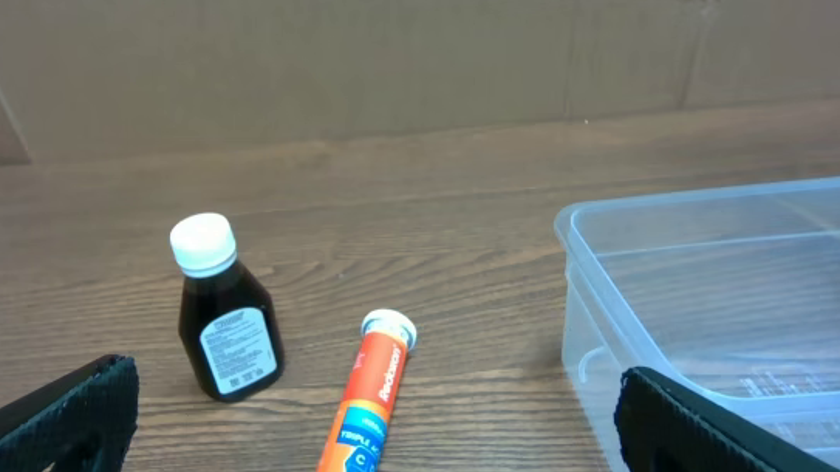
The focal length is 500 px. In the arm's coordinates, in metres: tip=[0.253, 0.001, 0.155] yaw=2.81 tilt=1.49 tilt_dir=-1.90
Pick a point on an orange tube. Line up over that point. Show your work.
Orange tube: at (373, 401)
Spot straight below the gripper: below the picture
Offset right in the picture ≈ -0.009 m
Offset up in the picture ≈ 0.104 m
Picture right, in the arm's axes = (cos(yaw), sin(yaw)) = (cos(2.81), sin(2.81)) = (-0.946, 0.326)
Picture up, in the arm's axes = (-sin(yaw), cos(yaw)) = (-0.326, -0.946)
Move = offset right * picture right + offset up * picture up = -0.009 * (-0.946, 0.326) + 0.104 * (-0.326, -0.946) = (-0.025, -0.101) m
Goal = tip + move = (0.253, 0.001) + (-0.025, -0.101) = (0.228, -0.100) m
Distance to move = sqrt((-0.025)^2 + (-0.101)^2) = 0.104 m
Lined up to begin with (within 0.02 m)? 0.104 >= 0.02, so no
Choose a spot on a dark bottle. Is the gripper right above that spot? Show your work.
Dark bottle: at (226, 313)
Spot straight below the gripper: below the picture
Offset right in the picture ≈ -0.084 m
Offset up in the picture ≈ 0.134 m
Picture right, in the arm's axes = (cos(yaw), sin(yaw)) = (cos(2.81), sin(2.81)) = (-0.946, 0.326)
Picture up, in the arm's axes = (-sin(yaw), cos(yaw)) = (-0.326, -0.946)
Move = offset right * picture right + offset up * picture up = -0.084 * (-0.946, 0.326) + 0.134 * (-0.326, -0.946) = (0.036, -0.154) m
Goal = tip + move = (0.253, 0.001) + (0.036, -0.154) = (0.289, -0.153) m
Distance to move = sqrt(0.036^2 + (-0.154)^2) = 0.158 m
Lined up (within 0.02 m)? 0.158 >= 0.02, so no
